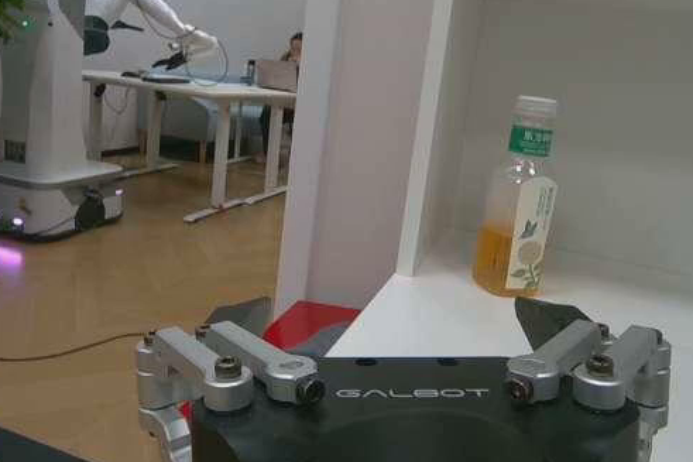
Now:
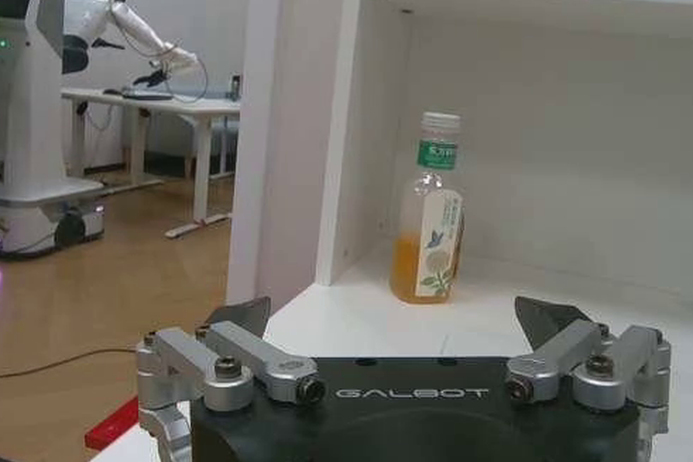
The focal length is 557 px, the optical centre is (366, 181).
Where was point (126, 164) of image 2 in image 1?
[141, 147]
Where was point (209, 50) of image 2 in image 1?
[227, 33]
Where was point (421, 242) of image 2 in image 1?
[514, 232]
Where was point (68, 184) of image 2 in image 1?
[88, 166]
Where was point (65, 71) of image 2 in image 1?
[87, 52]
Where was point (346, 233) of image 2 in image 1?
[426, 222]
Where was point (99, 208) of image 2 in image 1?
[118, 191]
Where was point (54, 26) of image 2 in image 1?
[76, 6]
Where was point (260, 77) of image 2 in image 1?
[319, 60]
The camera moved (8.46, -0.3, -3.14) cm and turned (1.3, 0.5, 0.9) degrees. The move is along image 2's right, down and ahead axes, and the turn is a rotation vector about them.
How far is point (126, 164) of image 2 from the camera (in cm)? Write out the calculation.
In image 1: (141, 147)
Lens distortion: small
Without the rotation = (141, 147) rotated by (-1.3, -0.5, -0.9) degrees = (135, 163)
Parallax in x = 135 − 126 = 9 px, too small to triangulate
Estimated depth ≈ 473.2 cm
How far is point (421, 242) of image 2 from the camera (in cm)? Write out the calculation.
In image 1: (514, 232)
Lens distortion: small
Without the rotation = (514, 232) rotated by (-1.3, -0.5, -0.9) degrees = (510, 242)
Parallax in x = 510 − 421 = 89 px
Pixels from centre = 510 − 366 = 144 px
Depth = (focal length × move right − pixels from centre × move ahead) ÷ parallax = (557 × 8.46 − 144 × (-3.14)) ÷ 89 = (4712.22 − (-452.16)) ÷ 89 = 5164.38 ÷ 89 = 58.0 cm
